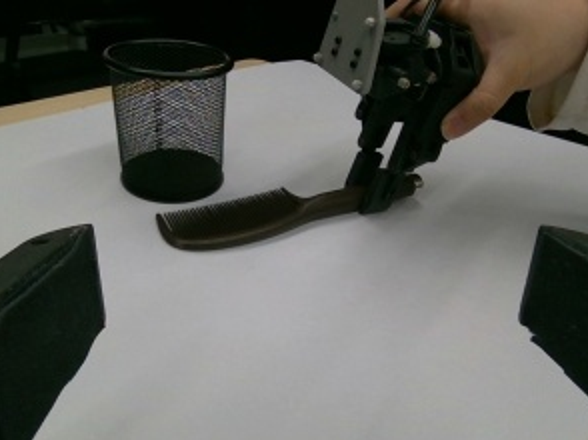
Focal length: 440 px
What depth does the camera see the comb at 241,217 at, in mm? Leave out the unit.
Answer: 318
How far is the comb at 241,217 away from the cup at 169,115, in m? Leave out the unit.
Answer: 0.086
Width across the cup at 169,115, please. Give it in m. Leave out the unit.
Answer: 0.075
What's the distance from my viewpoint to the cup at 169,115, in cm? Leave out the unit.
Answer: 29.3
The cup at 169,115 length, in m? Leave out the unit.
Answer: 0.127
